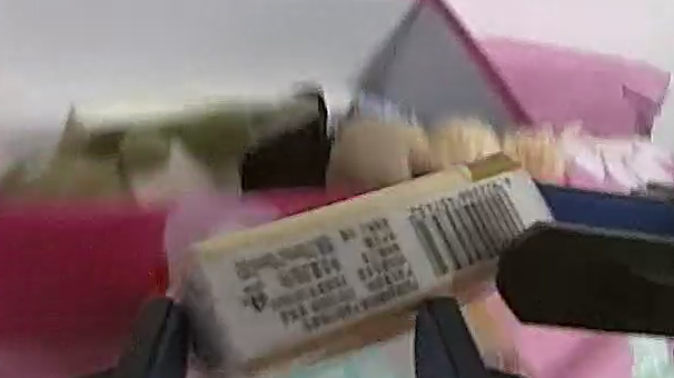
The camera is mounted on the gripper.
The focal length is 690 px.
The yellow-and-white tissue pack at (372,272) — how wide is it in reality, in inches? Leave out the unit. 1.0
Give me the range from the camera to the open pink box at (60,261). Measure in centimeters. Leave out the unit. 23.7
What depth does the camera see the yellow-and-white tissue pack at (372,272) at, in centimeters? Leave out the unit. 11.9
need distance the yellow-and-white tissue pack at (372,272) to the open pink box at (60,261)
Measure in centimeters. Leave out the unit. 15.6
